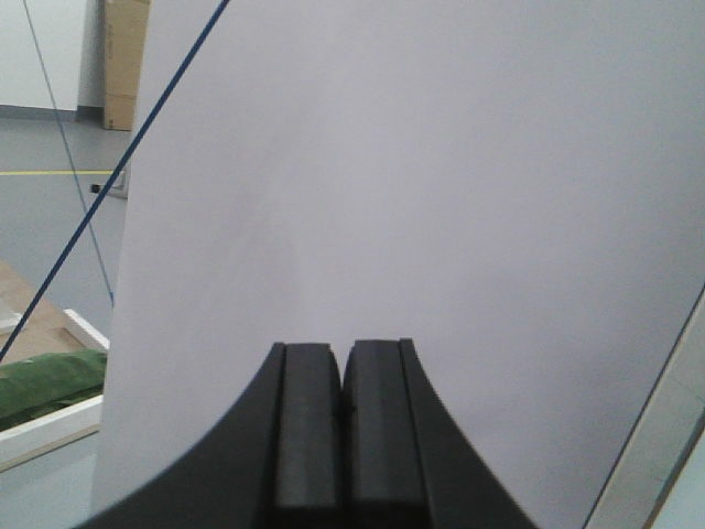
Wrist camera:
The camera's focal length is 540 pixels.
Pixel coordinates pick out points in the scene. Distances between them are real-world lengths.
Prompt: Tell me how far it is between the spot at pixel (345, 35) and the spot at pixel (210, 319).
Response: 35.6 cm

Prompt: Where along the depth axis is the spot at pixel (508, 334), counting from the camera?
Response: 45.6 cm

Prompt: Distance of the spot at pixel (174, 397) from camera < 30 cm? Write 1 for yes and 0 for no.
Response: 0

Prompt: Checking: how far is the spot at pixel (345, 35) from my camera right now?
Response: 50.1 cm

